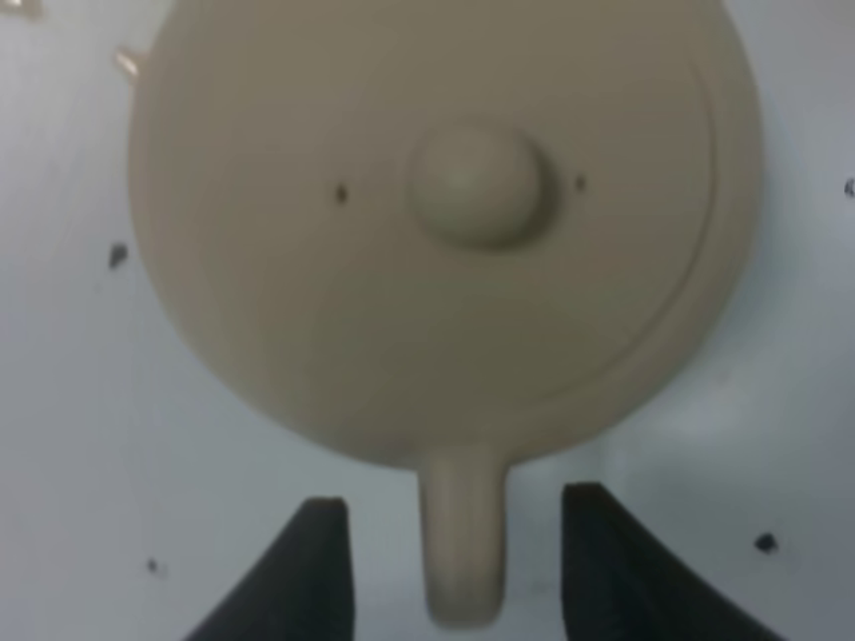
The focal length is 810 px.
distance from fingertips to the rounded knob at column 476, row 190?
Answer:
Roughly 50 mm.
